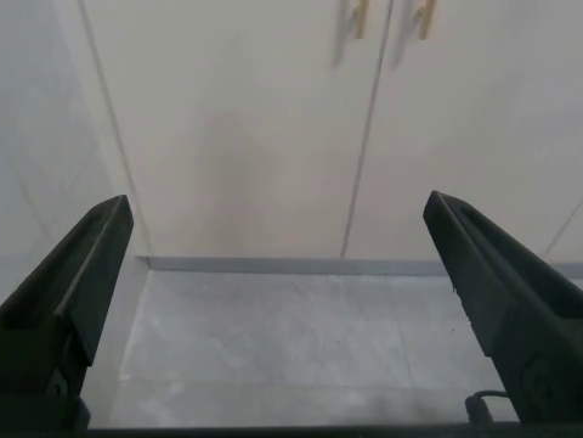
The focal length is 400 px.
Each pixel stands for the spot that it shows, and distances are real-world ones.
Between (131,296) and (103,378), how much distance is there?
7.20 inches

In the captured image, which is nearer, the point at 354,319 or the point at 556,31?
the point at 556,31

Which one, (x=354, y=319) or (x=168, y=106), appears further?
(x=354, y=319)

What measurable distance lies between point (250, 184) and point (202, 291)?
1.155 feet

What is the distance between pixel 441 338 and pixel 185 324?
1.733ft

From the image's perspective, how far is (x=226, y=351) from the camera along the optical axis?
0.777 metres

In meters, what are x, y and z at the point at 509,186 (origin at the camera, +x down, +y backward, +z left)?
(-0.050, -0.656, -0.340)

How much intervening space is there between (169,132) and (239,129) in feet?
0.332

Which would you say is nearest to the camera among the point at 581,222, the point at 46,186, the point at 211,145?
the point at 46,186

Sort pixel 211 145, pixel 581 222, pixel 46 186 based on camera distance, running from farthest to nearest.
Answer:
pixel 581 222, pixel 211 145, pixel 46 186

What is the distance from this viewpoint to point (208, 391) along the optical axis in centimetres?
71.9

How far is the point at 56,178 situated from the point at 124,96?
145 mm

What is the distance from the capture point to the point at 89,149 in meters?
0.534

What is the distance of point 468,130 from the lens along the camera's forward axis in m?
0.589

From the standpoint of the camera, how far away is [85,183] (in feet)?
1.731

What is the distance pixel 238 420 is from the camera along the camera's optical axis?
0.695 meters

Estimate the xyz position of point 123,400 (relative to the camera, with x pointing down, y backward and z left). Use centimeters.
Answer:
(33.3, -68.8, 30.8)

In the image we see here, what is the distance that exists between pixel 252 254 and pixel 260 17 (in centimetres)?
43.7

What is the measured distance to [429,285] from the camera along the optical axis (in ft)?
3.052

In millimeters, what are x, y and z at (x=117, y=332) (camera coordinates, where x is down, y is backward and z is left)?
(216, -716, 331)

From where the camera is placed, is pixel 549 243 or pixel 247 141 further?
pixel 549 243

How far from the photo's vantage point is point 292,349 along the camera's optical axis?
0.792 meters

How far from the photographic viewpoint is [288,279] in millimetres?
917
